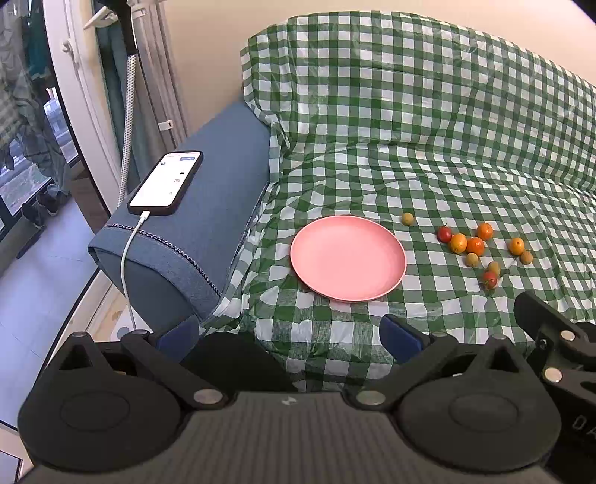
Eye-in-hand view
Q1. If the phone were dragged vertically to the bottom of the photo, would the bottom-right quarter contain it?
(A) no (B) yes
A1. (A) no

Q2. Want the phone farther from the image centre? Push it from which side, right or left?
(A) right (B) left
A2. (A) right

